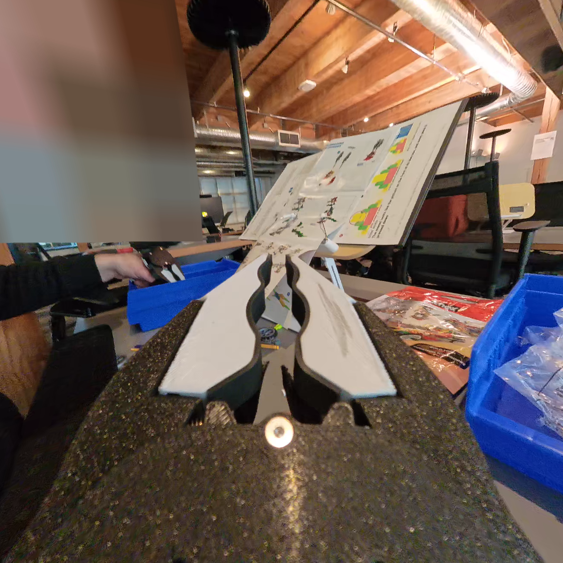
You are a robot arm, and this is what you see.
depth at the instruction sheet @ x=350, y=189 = 44.5cm
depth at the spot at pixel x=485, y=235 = 118.8cm
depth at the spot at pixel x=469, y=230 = 127.8cm
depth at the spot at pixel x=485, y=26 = 306.3cm
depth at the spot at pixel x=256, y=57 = 372.6cm
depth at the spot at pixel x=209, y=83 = 402.8cm
